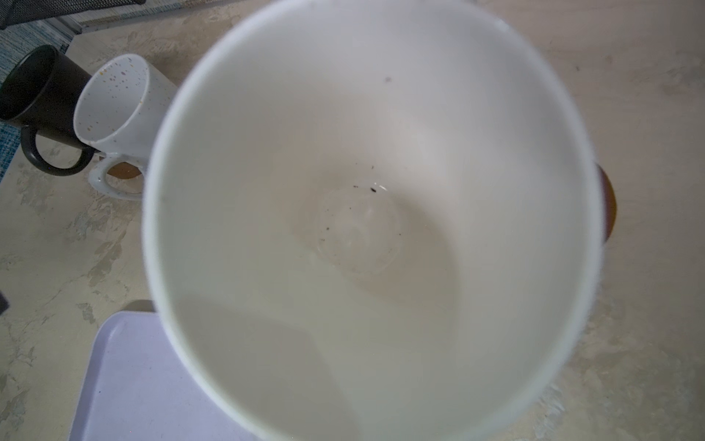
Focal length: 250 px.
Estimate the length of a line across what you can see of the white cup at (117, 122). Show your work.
Real span ~ 12.2 cm
Edges: (96, 189), (139, 56)
Apparent span = sqrt((139 - 96)**2 + (189 - 56)**2) = 140 px
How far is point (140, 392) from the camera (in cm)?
25.0
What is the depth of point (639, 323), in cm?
17.0
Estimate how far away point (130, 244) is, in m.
0.310
